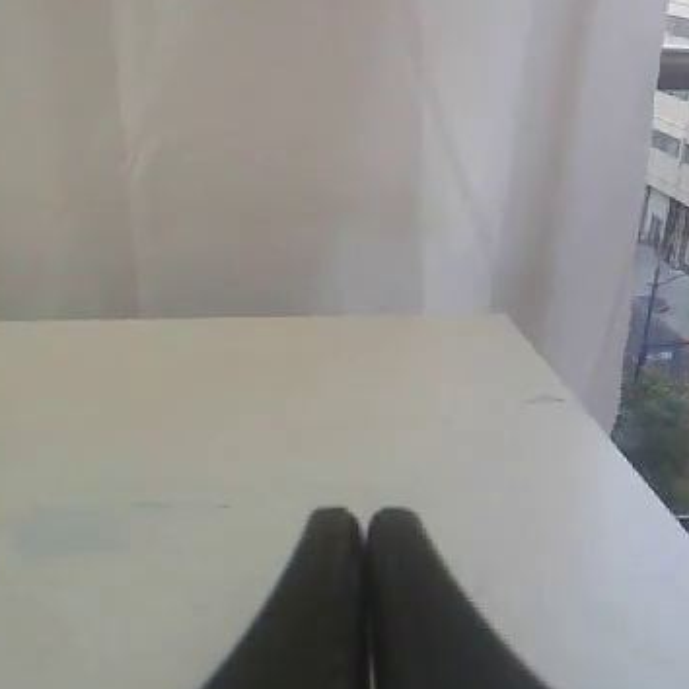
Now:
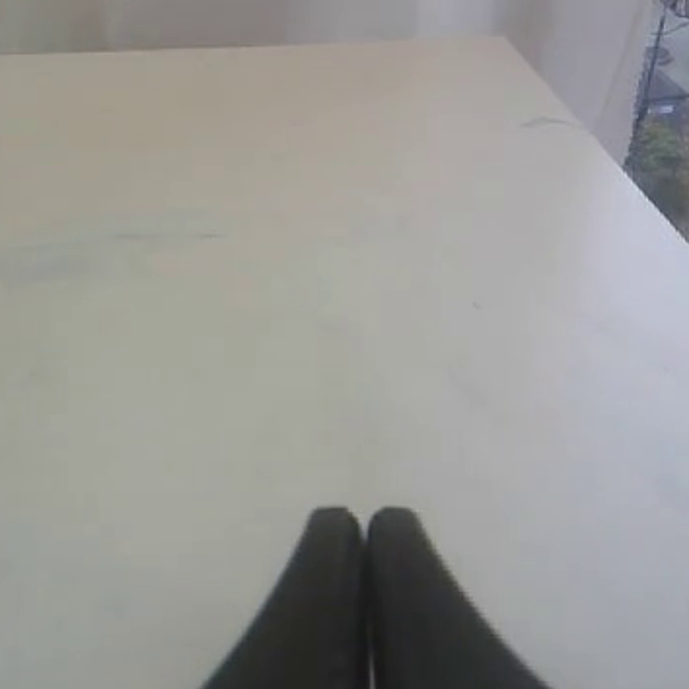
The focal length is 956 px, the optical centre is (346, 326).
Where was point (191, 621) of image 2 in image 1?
out of view
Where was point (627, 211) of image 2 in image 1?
[623, 488]
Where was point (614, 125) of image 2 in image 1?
[604, 391]
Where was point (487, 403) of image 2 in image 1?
out of view
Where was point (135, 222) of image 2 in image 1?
[151, 489]
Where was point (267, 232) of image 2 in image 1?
[277, 501]
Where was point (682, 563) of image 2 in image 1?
out of view
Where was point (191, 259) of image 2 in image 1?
[203, 529]
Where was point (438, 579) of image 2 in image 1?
on the gripper
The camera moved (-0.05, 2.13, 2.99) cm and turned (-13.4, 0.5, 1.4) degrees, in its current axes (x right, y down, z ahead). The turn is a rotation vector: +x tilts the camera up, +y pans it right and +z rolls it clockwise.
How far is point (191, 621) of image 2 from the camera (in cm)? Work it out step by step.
Same point in image 1: out of view, so can't triangulate
Depth ≈ 29.5 cm
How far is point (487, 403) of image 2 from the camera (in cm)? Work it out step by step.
Same point in image 1: out of view, so can't triangulate
Depth ≈ 38.2 cm
